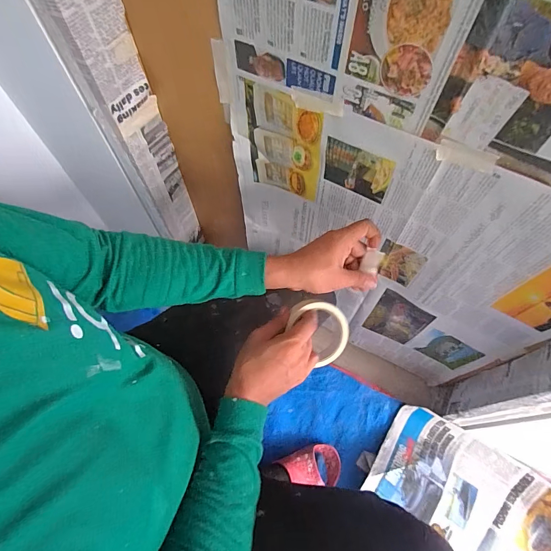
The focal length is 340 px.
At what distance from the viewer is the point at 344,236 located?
0.45 metres

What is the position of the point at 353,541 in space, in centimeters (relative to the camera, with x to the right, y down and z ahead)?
(8.6, 29.1, 36.8)

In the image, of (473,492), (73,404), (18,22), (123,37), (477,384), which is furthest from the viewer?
(473,492)

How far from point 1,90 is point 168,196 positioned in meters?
0.32

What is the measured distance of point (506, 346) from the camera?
572 millimetres

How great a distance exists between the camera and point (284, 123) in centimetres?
44.3

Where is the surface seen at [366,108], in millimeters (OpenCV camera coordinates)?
(95, -174, 364)

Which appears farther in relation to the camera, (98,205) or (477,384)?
(98,205)

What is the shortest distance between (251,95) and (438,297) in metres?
0.42

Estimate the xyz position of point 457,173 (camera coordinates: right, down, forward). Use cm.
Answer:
(19.3, -10.8, 36.8)

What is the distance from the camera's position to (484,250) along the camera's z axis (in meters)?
0.43

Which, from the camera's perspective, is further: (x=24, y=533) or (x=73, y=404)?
(x=73, y=404)

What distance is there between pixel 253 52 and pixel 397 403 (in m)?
0.79

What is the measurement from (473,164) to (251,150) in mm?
297

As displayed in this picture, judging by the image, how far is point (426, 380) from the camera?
2.727 feet

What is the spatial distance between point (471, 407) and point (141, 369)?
0.61 m

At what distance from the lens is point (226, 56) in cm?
40.8

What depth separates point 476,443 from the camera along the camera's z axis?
2.548ft

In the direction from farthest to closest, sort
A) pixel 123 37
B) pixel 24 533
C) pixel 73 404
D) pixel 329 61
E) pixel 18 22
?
pixel 18 22 → pixel 123 37 → pixel 329 61 → pixel 73 404 → pixel 24 533

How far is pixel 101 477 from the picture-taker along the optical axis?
252 millimetres

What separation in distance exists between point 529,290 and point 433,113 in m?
0.27

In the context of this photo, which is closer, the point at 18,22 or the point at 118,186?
the point at 18,22

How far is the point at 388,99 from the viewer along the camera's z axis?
0.34 metres
